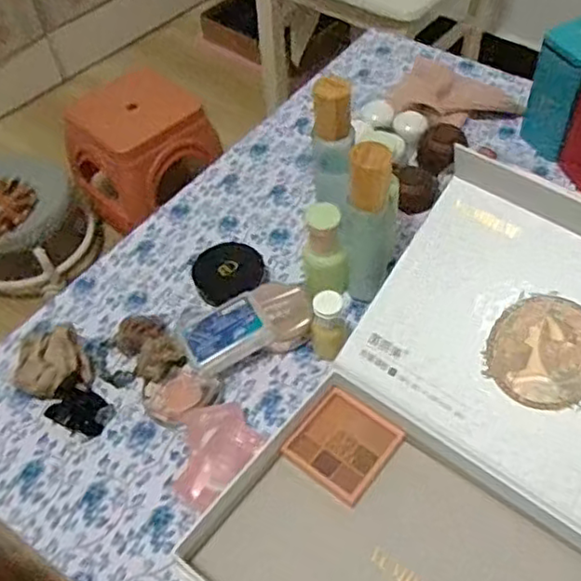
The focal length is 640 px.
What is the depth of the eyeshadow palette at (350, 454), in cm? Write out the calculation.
Edge pixels: (370, 407), (314, 481)
Real span ≈ 7.6 cm
Apparent span = √((370 − 314)² + (481 − 407)²) = 93 px
Distance from the camera = focal length × real span ÷ apparent span = 640 × 7.6 ÷ 93 = 52.3 cm
